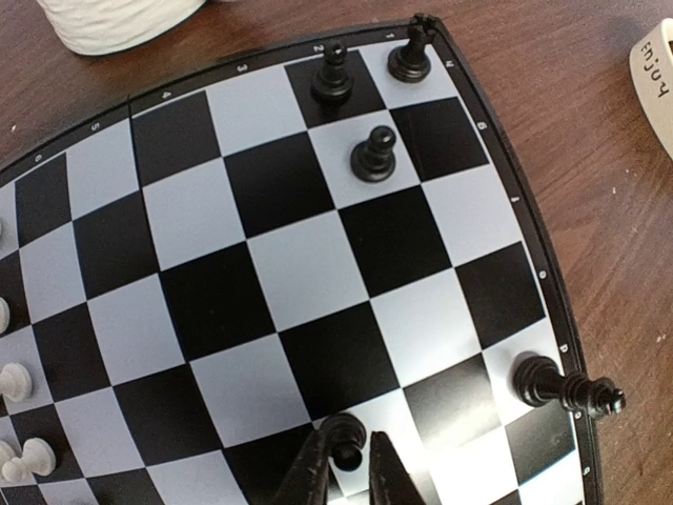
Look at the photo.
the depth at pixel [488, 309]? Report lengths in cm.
11.8 centimeters
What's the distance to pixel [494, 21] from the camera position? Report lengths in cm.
15.8 centimeters
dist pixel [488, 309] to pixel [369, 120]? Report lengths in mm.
81 millimeters
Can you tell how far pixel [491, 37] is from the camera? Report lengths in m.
0.156 meters
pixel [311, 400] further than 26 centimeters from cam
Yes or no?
no
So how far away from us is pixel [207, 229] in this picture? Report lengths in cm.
11.2 centimeters
